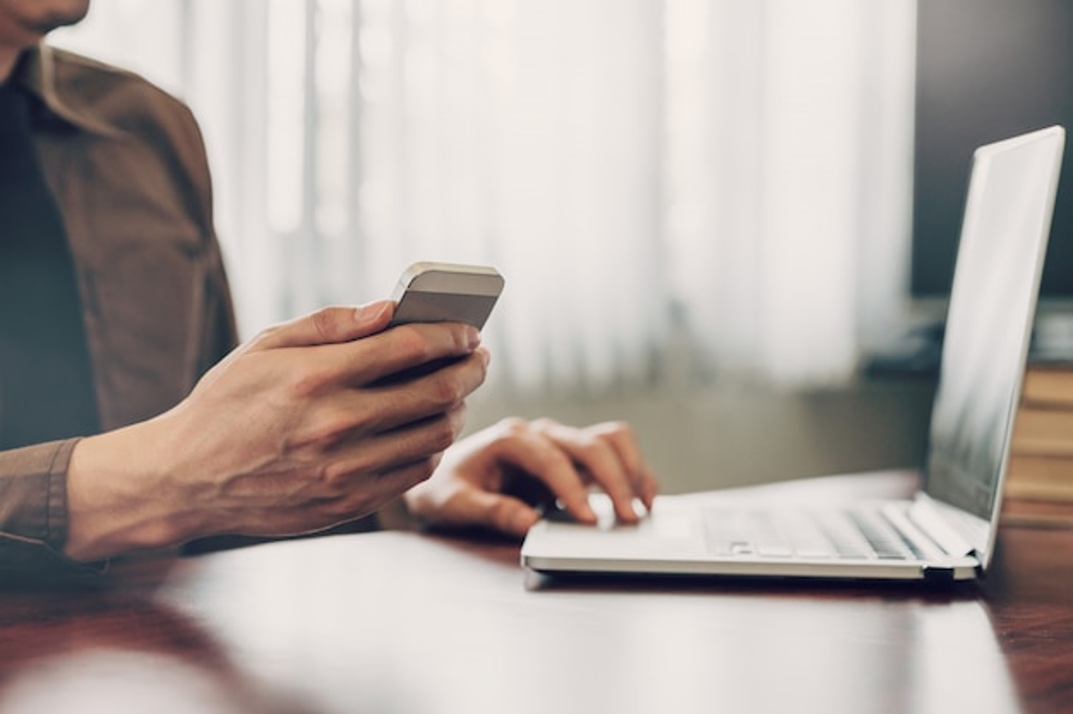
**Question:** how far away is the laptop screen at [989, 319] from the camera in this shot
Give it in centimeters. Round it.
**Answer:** 82 centimeters

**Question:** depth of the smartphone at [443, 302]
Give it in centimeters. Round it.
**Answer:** 68 centimeters

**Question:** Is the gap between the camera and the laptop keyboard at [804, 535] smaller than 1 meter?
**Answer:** yes

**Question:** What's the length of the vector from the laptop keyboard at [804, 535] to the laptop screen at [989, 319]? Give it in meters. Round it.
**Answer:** 0.14 meters

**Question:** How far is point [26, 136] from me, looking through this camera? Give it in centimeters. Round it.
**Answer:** 104 centimeters

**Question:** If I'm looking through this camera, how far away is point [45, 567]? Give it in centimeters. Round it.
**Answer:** 73 centimeters

